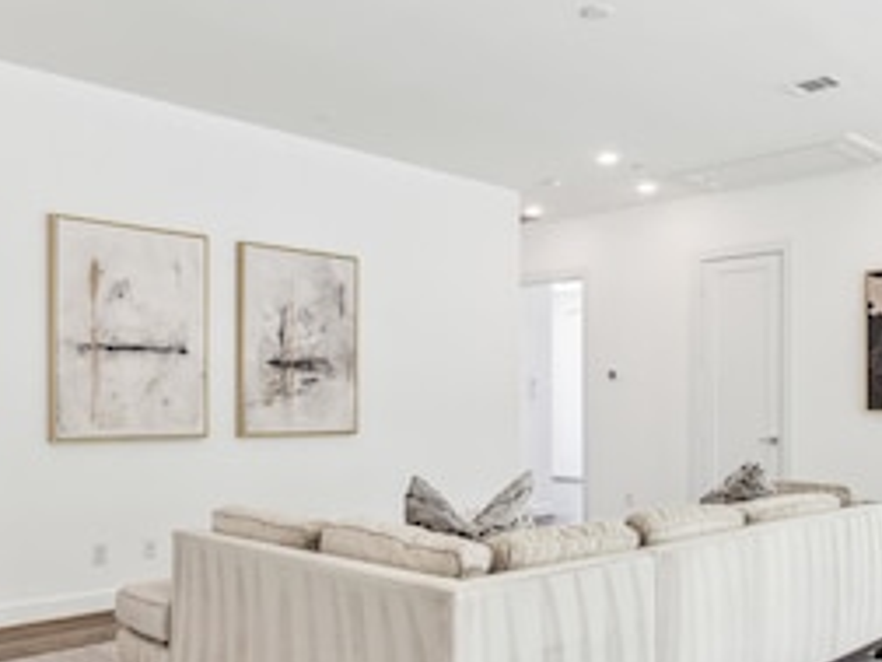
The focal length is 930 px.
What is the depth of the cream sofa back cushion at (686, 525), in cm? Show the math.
Edges: (633, 530), (743, 512)
True size: about 37.5 cm
Apparent size = sqrt((743 - 633)^2 + (530 - 512)^2) = 111 px
Depth = focal length * true size / apparent size = 930 * 37.5 / 111 = 314.2 cm
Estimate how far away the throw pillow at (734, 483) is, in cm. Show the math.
Edges: (700, 497), (770, 477)
True size: about 29.9 cm
Apparent size = sqrt((770 - 700)^2 + (497 - 477)^2) = 73 px
Depth = focal length * true size / apparent size = 930 * 29.9 / 73 = 380.9 cm
